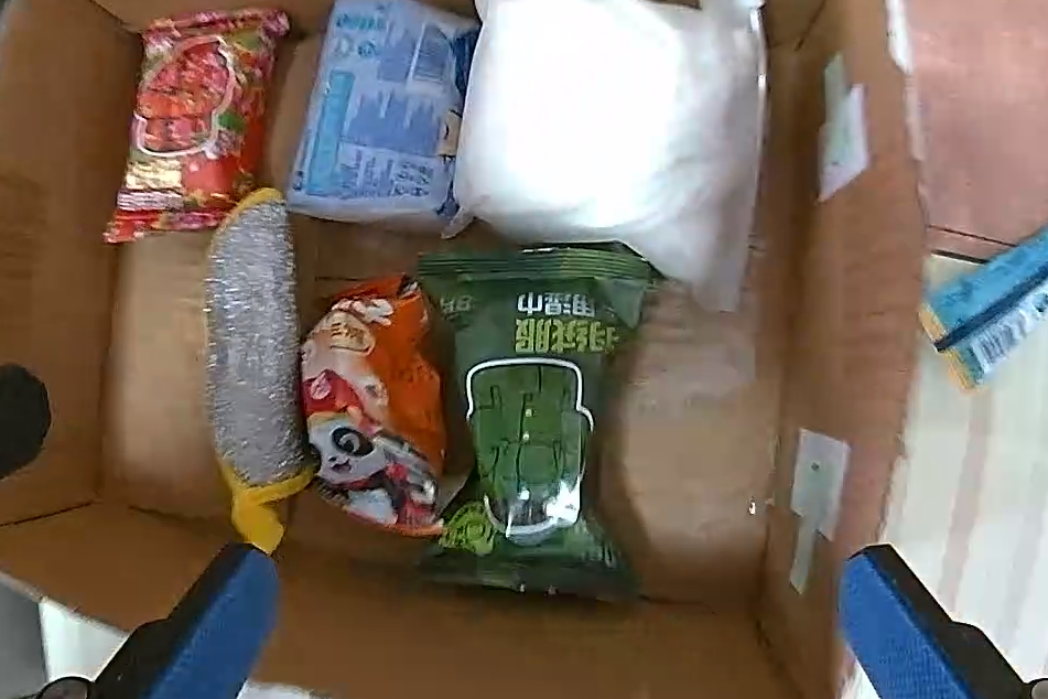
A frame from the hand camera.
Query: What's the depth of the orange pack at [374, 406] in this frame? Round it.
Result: ~23 cm
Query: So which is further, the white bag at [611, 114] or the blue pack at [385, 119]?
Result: the blue pack
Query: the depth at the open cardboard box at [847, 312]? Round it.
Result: ~20 cm
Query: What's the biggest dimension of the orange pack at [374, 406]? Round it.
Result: ~9 cm
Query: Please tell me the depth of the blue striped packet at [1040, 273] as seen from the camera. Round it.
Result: ~23 cm
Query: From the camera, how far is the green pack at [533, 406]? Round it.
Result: ~22 cm
